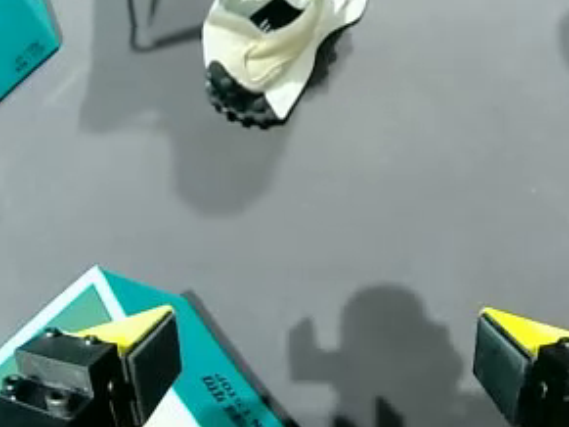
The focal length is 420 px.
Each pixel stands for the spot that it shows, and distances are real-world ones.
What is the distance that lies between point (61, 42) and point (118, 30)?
102mm

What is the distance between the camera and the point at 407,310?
32.8cm

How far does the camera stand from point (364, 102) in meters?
0.392

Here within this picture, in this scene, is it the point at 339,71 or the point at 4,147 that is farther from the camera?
the point at 4,147

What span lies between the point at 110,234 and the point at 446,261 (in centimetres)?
31.8

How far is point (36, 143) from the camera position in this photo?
0.443 meters

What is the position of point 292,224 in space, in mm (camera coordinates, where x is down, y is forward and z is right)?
(9, 366, 7)

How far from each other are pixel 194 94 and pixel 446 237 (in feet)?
0.962

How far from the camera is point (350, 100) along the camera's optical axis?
395 mm

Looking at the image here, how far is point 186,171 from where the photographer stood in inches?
15.68

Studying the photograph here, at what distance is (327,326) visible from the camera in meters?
0.335

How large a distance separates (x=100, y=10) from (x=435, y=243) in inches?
20.88

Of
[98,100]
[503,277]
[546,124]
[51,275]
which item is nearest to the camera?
[503,277]

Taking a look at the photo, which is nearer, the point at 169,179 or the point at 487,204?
the point at 487,204

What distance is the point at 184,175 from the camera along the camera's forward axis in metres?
0.397

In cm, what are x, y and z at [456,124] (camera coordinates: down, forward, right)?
(-8.5, 37.1, 16.6)

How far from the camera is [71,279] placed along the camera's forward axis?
1.257ft

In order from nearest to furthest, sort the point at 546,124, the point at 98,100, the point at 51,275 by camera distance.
the point at 546,124, the point at 51,275, the point at 98,100

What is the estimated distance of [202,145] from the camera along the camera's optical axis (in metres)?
0.404

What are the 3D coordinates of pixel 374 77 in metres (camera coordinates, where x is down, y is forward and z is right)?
(-0.139, 0.399, 0.090)

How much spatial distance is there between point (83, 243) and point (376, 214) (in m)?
0.293

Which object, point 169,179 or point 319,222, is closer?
point 319,222

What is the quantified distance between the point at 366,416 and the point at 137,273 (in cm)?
23.9
